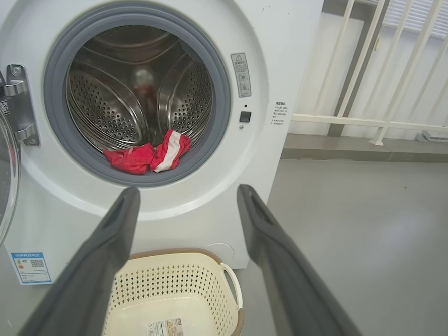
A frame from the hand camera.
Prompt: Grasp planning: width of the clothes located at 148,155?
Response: 56 mm

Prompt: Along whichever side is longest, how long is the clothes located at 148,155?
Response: 92 mm

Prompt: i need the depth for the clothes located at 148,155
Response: 546 mm

